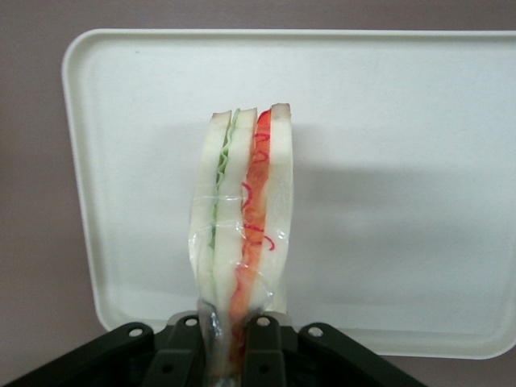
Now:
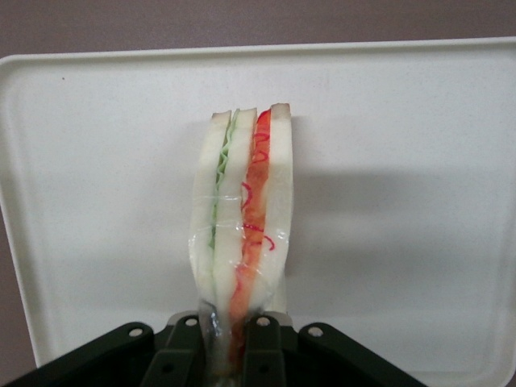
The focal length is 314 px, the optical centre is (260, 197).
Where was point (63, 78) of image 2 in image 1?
[137, 52]
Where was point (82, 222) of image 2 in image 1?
[144, 184]
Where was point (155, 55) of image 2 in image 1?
[223, 34]
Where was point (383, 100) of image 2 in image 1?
[425, 84]
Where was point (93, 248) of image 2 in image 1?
[152, 208]
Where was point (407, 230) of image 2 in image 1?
[437, 204]
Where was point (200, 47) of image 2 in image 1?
[264, 28]
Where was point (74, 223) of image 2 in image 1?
[136, 185]
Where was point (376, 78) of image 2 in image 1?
[421, 64]
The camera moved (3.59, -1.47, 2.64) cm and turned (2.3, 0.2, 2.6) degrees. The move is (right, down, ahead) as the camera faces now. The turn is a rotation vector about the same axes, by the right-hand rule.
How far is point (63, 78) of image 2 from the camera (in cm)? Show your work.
Same point in image 1: (137, 52)
Lens distortion: small
With the camera's turn undone = (137, 52) rotated by (-2.3, -0.2, -2.6) degrees = (132, 72)
Shift in x = 132 - 63 = 69 px
Pixels from centre = 132 - 260 = -128 px
Depth = (focal length * move right - pixels from centre * move ahead) / shift = (314 * 3.59 - (-128) * 2.64) / 69 = (1127.26 - (-337.92)) / 69 = 1465.18 / 69 = 21.2 cm
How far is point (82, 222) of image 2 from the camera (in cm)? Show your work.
Same point in image 1: (144, 184)
Lens distortion: small
With the camera's turn undone = (144, 184) rotated by (-2.3, -0.2, -2.6) degrees = (143, 202)
Shift in x = 143 - 82 = 61 px
Pixels from centre = 143 - 260 = -117 px
Depth = (focal length * move right - pixels from centre * move ahead) / shift = (314 * 3.59 - (-117) * 2.64) / 61 = (1127.26 - (-308.88)) / 61 = 1436.14 / 61 = 23.5 cm
